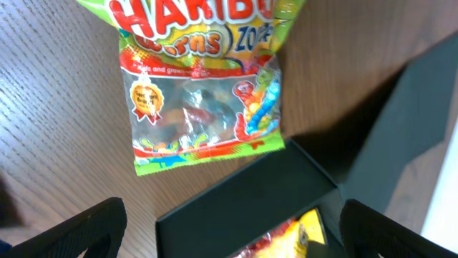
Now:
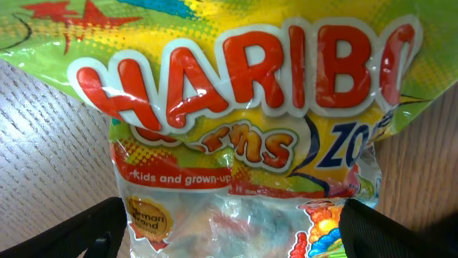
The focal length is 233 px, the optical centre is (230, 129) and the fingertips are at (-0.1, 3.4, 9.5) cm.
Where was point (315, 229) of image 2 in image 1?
[247, 111]
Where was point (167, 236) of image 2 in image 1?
[159, 109]
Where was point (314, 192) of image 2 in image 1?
[236, 69]
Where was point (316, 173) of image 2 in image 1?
[234, 55]
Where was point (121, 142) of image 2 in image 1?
[130, 46]
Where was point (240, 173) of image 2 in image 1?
[196, 62]
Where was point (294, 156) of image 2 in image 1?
[222, 46]
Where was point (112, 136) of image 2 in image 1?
[123, 45]
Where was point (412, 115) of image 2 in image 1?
[284, 28]
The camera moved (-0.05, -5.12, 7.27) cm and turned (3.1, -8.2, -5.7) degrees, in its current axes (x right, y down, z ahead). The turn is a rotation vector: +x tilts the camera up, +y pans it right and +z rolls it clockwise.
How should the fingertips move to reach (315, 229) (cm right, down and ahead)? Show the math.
In image 1: (247, 111)
Lens distortion: small
Without the rotation = (247, 111) rotated by (-3.1, 8.2, 5.7) degrees = (282, 127)
Shift in y = 127 - 229 = -102 px
Pixels from centre = 127 - 129 = -2 px
Depth = (focal length × move down - pixels from centre × move ahead) / shift = (233 × (-5.12) - (-2) × 7.27) / (-102) = (-1192.96 - (-14.54)) / (-102) = -1178.42 / (-102) = 11.6 cm
Right of the camera = (x - centre x) × depth / focal length = (315 - 230) × 11.6 / 233 = 4.2 cm
Down from the camera = (y - centre y) × depth / focal length = (229 - 129) × 11.6 / 233 = 5.0 cm
Offset = (right, down, depth) - fingertips = (4.2, 5.0, 11.6) - (-0.1, 3.4, 9.5) = (4.3, 1.6, 2.1) cm
Would the fingertips close on that exact spot? no
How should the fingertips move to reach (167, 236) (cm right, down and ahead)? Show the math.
In image 1: (159, 109)
Lens distortion: small
Without the rotation = (159, 109) rotated by (-3.1, 8.2, 5.7) degrees = (196, 117)
Shift in y = 117 - 236 = -119 px
Pixels from centre = 117 - 129 = -12 px
Depth = (focal length × move down - pixels from centre × move ahead) / shift = (233 × (-5.12) - (-12) × 7.27) / (-119) = (-1192.96 - (-87.24)) / (-119) = -1105.72 / (-119) = 9.3 cm
Right of the camera = (x - centre x) × depth / focal length = (167 - 230) × 9.3 / 233 = -2.5 cm
Down from the camera = (y - centre y) × depth / focal length = (236 - 129) × 9.3 / 233 = 4.3 cm
Offset = (right, down, depth) - fingertips = (-2.5, 4.3, 9.3) - (-0.1, 3.4, 9.5) = (-2.4, 0.9, -0.2) cm
Would the fingertips close on that exact spot? maybe
